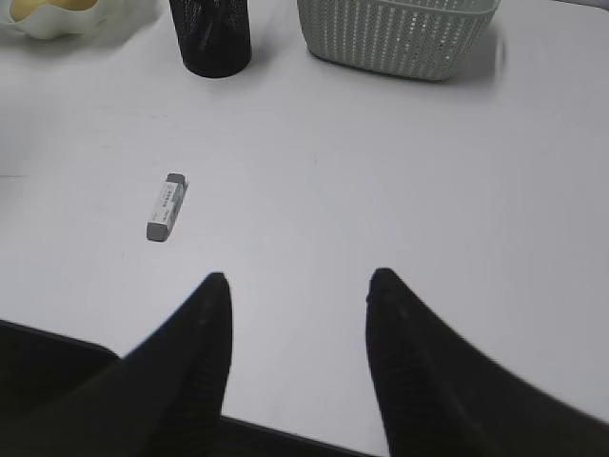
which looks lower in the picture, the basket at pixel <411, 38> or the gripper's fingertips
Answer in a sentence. In the picture, the gripper's fingertips appear lower than the basket at pixel <411, 38>.
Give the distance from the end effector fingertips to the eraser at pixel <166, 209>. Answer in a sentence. It measures 28.3 centimetres.
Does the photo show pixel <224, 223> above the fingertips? Yes.
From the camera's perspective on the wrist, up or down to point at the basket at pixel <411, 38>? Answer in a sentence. That's a move up.
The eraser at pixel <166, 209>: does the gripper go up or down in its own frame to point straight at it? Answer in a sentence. In the gripper's frame, the vertical direction toward the eraser at pixel <166, 209> is down.
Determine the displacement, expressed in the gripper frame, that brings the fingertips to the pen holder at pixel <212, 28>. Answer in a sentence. It's 7.8 centimetres left, 4.7 centimetres up and 38.4 centimetres forward.
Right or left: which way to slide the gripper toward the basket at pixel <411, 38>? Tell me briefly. Hmm, right.
